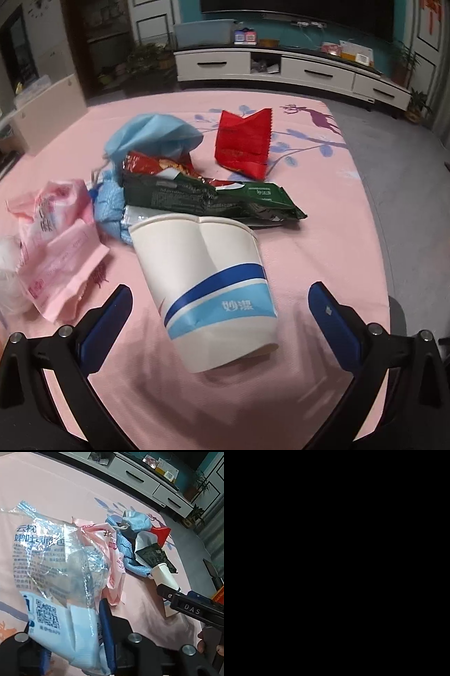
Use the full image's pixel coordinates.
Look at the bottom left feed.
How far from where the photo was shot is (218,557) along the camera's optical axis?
222.3 cm

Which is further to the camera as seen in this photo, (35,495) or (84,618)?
(35,495)

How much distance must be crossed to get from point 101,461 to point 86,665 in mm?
1948

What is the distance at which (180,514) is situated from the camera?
2.16m

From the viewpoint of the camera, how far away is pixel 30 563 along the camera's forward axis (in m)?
0.09

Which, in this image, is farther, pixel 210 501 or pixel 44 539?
pixel 210 501

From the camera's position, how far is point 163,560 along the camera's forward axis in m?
0.33

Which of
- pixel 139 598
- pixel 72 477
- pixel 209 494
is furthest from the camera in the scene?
pixel 209 494

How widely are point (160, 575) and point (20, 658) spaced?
25.6cm

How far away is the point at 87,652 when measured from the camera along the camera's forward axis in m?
0.08

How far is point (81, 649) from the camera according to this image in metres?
0.08

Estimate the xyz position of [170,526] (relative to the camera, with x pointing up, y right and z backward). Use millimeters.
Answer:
(430, 699, -2020)

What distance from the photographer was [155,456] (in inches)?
73.06

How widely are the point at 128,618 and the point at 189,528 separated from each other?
261.9 centimetres

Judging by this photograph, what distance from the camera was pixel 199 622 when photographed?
1.203 feet

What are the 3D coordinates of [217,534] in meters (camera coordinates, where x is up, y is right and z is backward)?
(0.416, 1.593, -2.334)

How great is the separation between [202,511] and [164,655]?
2.82 metres

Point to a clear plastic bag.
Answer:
[55,570]
